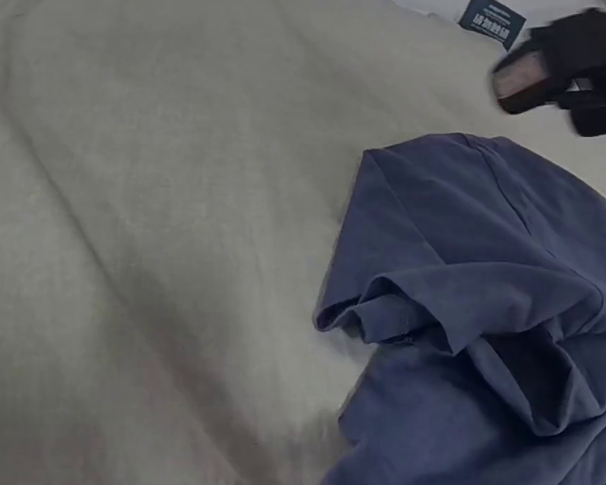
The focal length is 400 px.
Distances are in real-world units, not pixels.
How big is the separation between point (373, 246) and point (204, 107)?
13.1 cm

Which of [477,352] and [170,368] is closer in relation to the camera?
[170,368]

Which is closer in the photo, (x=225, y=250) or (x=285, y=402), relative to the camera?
(x=285, y=402)

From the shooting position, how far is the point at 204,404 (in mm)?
123

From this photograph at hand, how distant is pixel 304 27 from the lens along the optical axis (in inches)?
15.82

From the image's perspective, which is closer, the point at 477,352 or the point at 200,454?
the point at 200,454

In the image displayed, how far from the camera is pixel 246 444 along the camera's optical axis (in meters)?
0.12

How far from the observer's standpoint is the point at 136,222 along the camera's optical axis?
16.4cm

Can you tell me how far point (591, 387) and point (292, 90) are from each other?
0.26 meters

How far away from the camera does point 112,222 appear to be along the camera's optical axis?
160 mm

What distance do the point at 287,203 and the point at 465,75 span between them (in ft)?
1.35

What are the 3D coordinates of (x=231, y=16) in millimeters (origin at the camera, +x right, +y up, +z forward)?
(-68, 233, 372)

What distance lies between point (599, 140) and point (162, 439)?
79.5 centimetres

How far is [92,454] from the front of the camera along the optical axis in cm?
10.0

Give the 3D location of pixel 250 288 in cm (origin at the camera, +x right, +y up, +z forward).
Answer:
(-2.1, -1.8, 15.9)

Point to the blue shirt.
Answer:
[533,387]

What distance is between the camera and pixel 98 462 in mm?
99

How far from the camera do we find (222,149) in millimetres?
212
